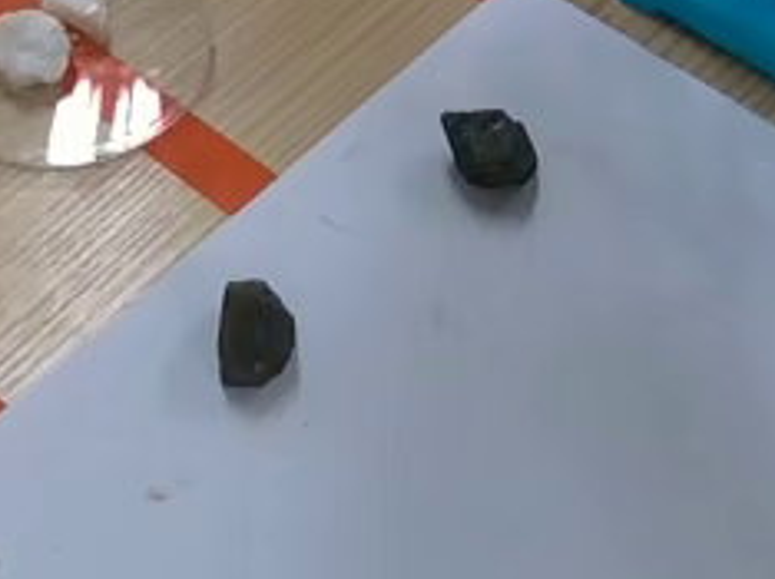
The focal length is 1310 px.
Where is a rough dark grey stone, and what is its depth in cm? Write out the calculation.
Position in the image: (256, 332)
Edge pixels: (256, 282), (256, 388)
Size in the image = 388 - 282 = 106 px
Actual size ≈ 2.7 cm
Distance from the camera = focal length * actual size / size in the image = 1310 * 2.7 / 106 = 33.4 cm
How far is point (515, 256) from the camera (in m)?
0.36
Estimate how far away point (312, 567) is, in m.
0.31
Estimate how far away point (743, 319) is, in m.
0.35
